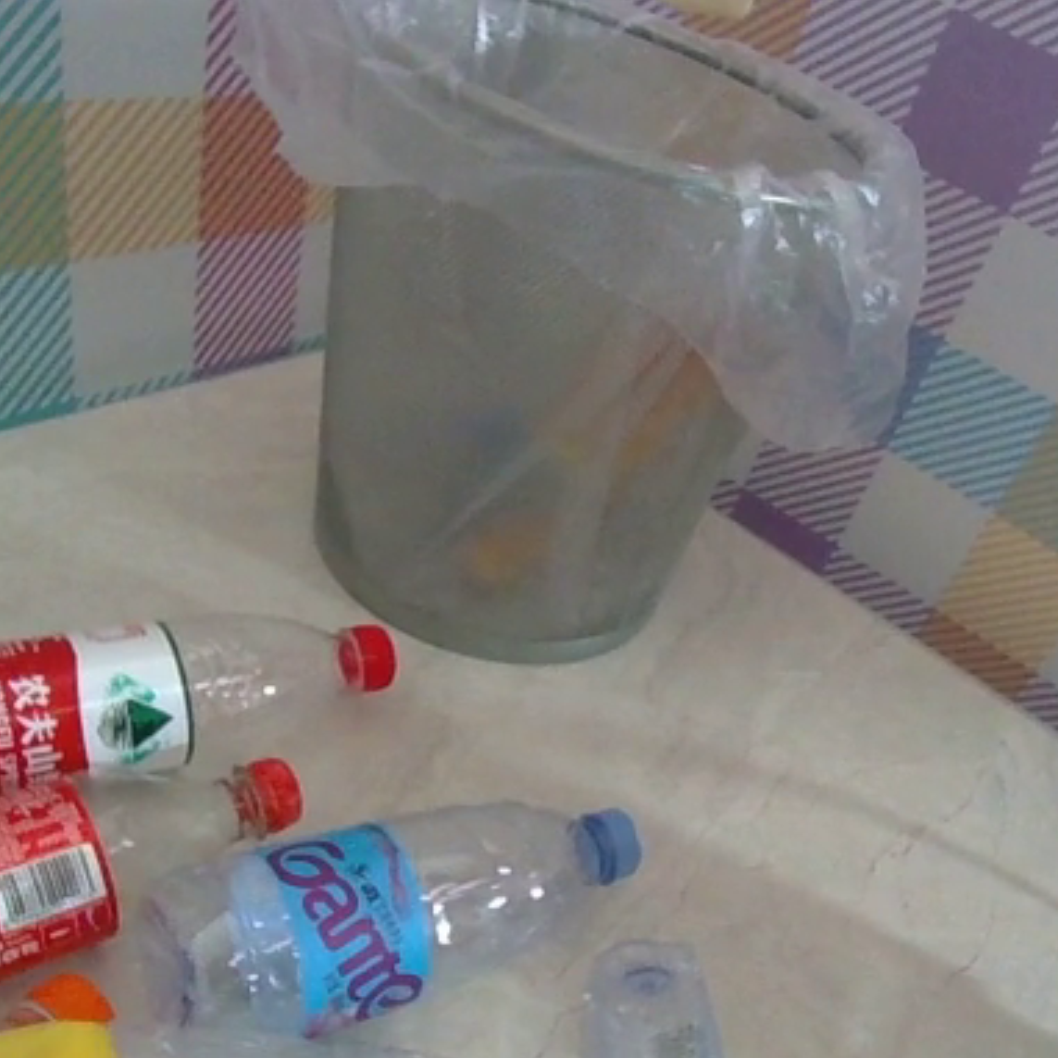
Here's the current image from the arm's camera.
**Question:** Please work out how wide the blue-labelled bottle at (317,934) is. In metres, please.
**Answer:** 0.064

**Question:** What is the distance between the camera and the blue-labelled bottle at (317,934)? In metres, please.
**Answer:** 0.367

**Question:** What is the longest measurement of the blue-labelled bottle at (317,934)? In metres, please.
**Answer:** 0.198

